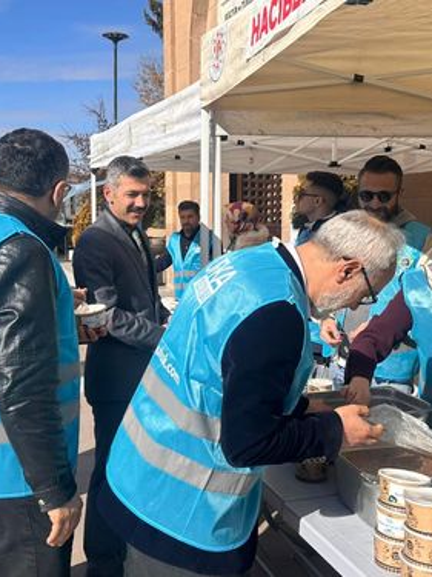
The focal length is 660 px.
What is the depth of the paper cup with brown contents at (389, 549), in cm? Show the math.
Opposite edges: (374, 532), (399, 572)
Physical size ≈ 10.7 cm
Size in pixels = sqrt((399 - 374)^2 + (572 - 532)^2) = 47 px
Depth = focal length * physical size / size in pixels = 660 * 10.7 / 47 = 150.3 cm
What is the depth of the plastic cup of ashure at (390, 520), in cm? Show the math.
Opposite edges: (376, 500), (402, 539)
Physical size ≈ 10.7 cm
Size in pixels = sqrt((402 - 376)^2 + (539 - 500)^2) = 47 px
Depth = focal length * physical size / size in pixels = 660 * 10.7 / 47 = 150.3 cm
